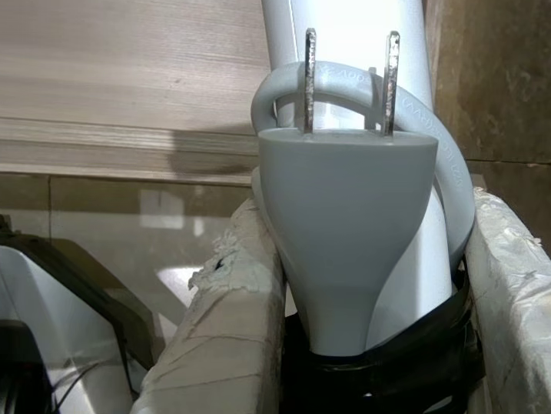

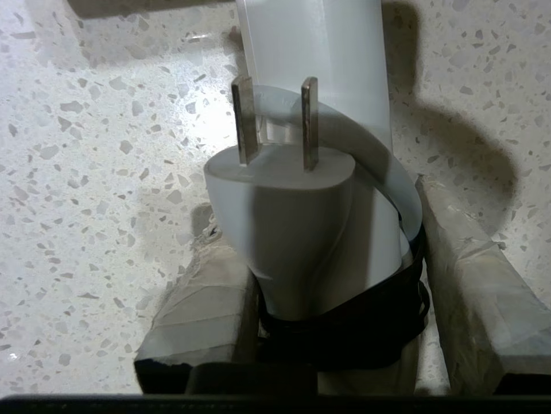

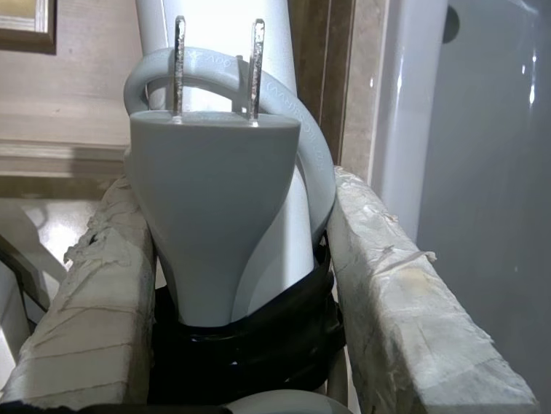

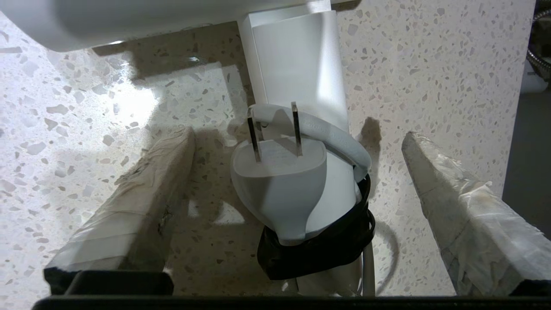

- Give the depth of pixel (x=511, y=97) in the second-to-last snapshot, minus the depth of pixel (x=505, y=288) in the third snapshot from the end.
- 38.3 inches
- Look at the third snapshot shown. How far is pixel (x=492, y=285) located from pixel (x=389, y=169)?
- 25.4 inches
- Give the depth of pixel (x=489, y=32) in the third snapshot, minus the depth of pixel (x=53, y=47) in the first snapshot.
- 17.4 inches
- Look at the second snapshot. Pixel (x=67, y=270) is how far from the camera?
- 5.6 inches
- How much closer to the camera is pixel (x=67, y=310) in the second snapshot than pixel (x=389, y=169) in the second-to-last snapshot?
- 17.9 inches
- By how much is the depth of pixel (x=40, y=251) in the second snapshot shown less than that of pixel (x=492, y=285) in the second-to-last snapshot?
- 38.2 inches
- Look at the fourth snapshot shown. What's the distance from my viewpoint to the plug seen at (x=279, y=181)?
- 3.4 inches
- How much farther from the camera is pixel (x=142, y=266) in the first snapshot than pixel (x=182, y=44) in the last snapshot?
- 29.9 inches
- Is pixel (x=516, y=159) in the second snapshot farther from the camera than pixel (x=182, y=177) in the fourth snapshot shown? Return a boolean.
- True
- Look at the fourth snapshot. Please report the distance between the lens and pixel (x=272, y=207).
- 3.6 inches
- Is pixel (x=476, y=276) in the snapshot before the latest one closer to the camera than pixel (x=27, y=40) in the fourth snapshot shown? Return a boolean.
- False
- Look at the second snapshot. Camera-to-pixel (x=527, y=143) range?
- 5.3 inches
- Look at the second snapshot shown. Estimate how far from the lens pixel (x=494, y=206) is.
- 5.6 inches
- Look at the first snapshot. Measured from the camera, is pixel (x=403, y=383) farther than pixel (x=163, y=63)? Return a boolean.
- False
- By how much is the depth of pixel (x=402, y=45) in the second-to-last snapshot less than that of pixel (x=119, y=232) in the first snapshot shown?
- 10.3 inches
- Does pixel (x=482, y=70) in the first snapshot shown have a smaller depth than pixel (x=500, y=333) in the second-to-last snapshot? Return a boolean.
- True
